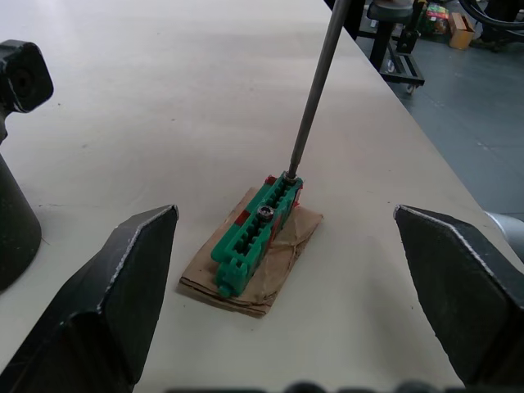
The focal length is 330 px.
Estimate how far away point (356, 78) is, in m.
0.219
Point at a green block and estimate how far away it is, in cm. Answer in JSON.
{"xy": [239, 253], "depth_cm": 9.3}
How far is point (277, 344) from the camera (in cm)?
8.4
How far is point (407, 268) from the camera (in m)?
0.103
